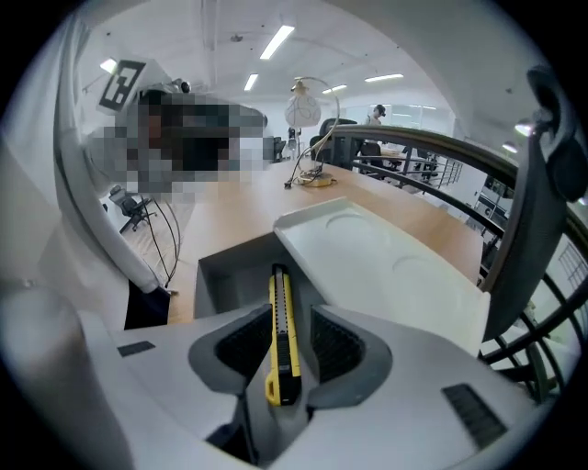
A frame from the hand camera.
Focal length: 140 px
open box pixel: (213, 276)
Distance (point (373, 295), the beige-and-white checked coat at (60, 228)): Not found
lid (x, y): (386, 262)
